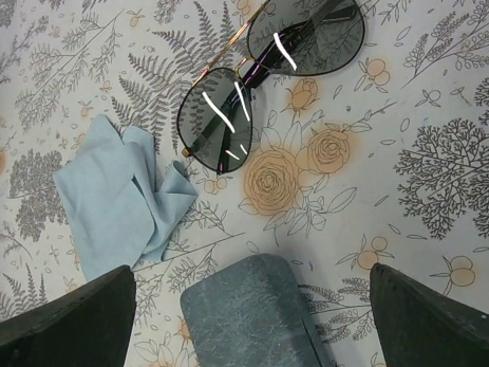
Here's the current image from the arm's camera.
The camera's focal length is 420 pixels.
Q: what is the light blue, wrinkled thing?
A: it's a small piece of folded, crumpled cloth.
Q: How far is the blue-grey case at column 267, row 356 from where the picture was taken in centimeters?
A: roughly 21.8 cm
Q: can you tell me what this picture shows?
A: a pair of dark-lensed glasses, a light blue cloth and a blue-grey case lie on a surface printed with flowers and leaves, with dark gripper fingers at the bottom corners.
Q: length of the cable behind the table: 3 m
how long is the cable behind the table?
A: 3 m
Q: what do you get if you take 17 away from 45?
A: 45 minus 17 is 28.
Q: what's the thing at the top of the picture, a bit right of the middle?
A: a pair of sunglasses
